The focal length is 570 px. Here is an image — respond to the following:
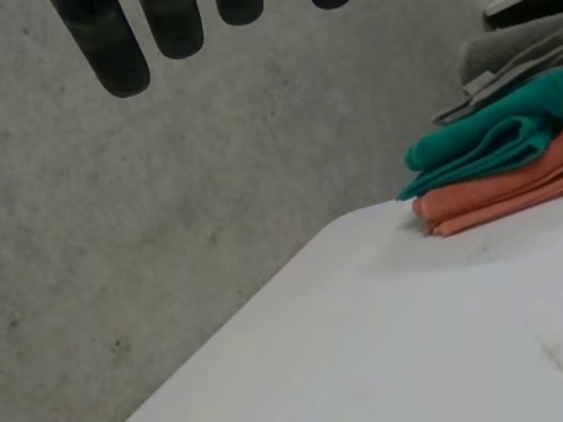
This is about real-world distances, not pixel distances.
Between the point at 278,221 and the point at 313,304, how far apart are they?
25.3 cm

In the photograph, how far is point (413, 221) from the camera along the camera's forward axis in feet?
2.474

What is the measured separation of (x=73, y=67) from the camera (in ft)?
2.449

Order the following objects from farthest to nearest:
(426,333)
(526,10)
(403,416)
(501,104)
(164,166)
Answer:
(526,10)
(164,166)
(501,104)
(426,333)
(403,416)

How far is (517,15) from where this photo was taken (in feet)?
5.611

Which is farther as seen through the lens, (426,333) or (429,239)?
(429,239)

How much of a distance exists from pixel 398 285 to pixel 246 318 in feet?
0.824

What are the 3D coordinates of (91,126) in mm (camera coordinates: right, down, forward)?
(-235, -106, 745)

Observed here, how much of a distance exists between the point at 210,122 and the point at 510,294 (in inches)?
21.41

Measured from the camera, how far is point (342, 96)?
3.613 ft

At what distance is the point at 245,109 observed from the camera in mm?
925

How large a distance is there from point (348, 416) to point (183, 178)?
470 millimetres

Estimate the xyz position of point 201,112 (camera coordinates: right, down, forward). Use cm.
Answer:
(-11.6, -14.7, 86.6)

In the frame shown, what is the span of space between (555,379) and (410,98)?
988mm

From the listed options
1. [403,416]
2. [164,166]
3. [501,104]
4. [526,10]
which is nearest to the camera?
[403,416]

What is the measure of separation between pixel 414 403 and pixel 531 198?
29.3cm

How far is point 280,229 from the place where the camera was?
0.921 metres

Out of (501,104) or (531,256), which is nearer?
(531,256)

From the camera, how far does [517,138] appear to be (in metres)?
0.583

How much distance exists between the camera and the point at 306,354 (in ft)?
1.897

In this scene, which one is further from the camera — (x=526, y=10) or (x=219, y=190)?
(x=526, y=10)

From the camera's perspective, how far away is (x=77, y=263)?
2.284 feet

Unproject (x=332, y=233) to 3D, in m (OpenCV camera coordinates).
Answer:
(0.083, 0.036, 0.914)
